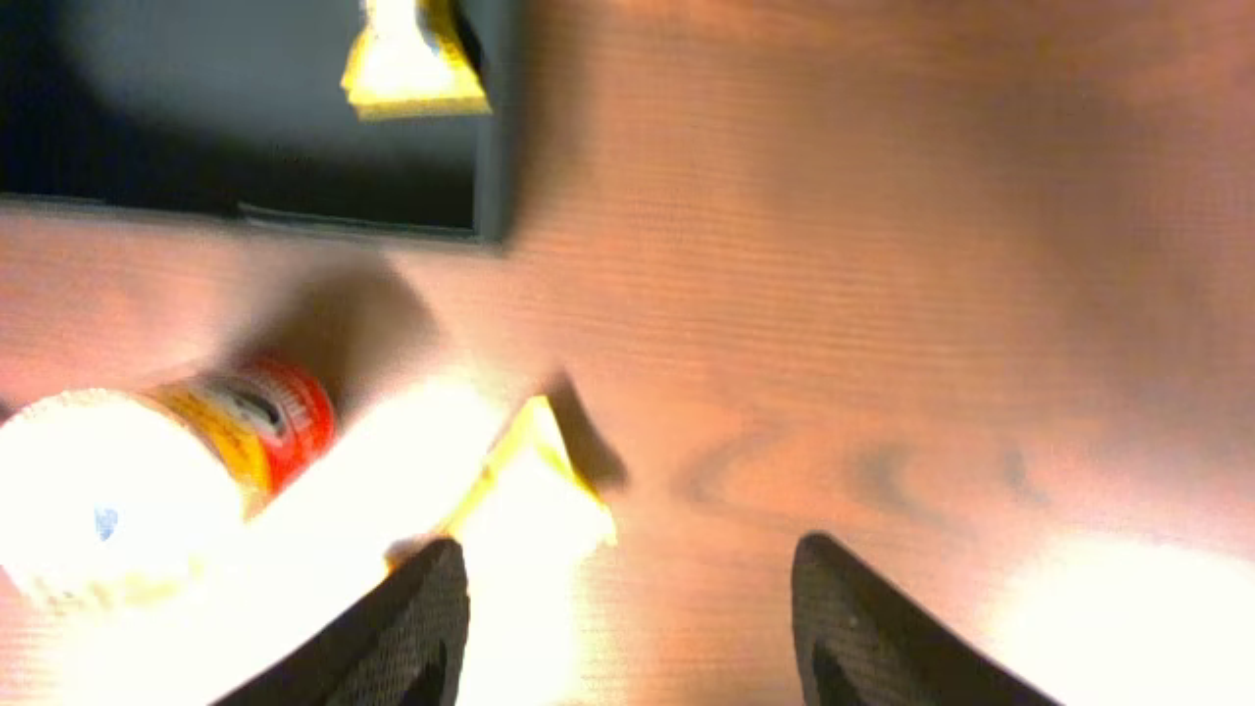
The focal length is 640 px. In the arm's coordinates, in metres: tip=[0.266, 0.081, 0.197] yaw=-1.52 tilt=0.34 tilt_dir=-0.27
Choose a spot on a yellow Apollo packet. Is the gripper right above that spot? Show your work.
Yellow Apollo packet: pixel (412, 77)
Spot straight below the gripper: (573, 376)
Offset right in the picture ≈ -0.067 m
Offset up in the picture ≈ 0.127 m
Picture right, in the arm's axes = (cos(yaw), sin(yaw)) = (cos(-1.52), sin(-1.52)) = (0.051, -0.999)
Picture up, in the arm's axes = (-sin(yaw), cos(yaw)) = (0.999, 0.051)
Move = offset right × picture right + offset up × picture up = -0.067 × (0.051, -0.999) + 0.127 × (0.999, 0.051) = (0.123, 0.073) m
Goal = tip + move = (0.266, 0.081) + (0.123, 0.073) = (0.389, 0.154) m
Length of the move = √(0.123² + 0.073²) = 0.143 m
Lined up (within 0.02 m)? 0.143 ≥ 0.02, so no
